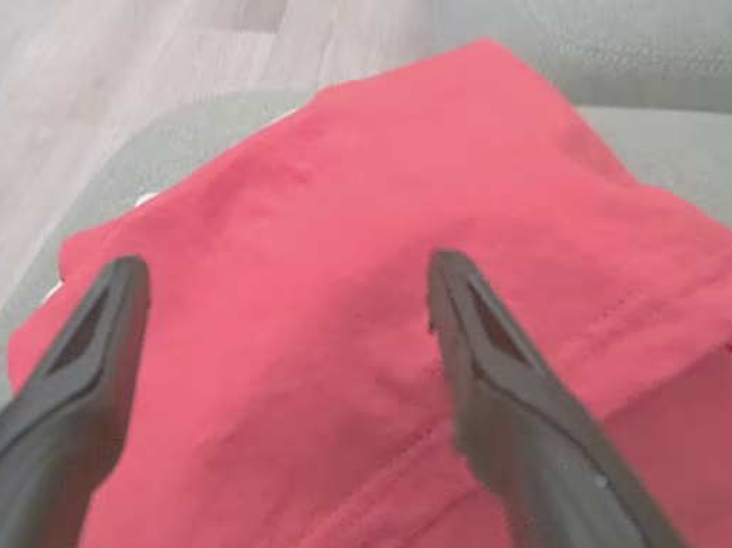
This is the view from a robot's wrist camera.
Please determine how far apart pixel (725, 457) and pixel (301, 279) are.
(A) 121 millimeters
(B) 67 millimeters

A

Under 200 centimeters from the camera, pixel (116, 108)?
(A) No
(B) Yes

B

